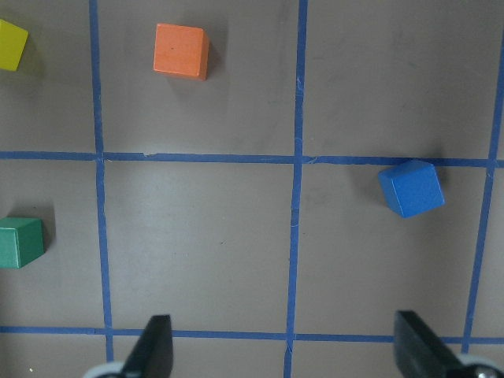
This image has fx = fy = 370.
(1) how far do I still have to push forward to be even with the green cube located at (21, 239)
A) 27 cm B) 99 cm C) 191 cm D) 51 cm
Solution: A) 27 cm
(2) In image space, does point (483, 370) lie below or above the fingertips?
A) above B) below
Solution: B) below
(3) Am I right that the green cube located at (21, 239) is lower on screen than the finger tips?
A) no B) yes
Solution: A) no
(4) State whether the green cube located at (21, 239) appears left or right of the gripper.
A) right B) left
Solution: B) left
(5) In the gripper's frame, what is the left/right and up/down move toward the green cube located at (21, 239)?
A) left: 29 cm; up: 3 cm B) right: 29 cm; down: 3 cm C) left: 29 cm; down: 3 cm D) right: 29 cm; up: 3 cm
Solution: C) left: 29 cm; down: 3 cm
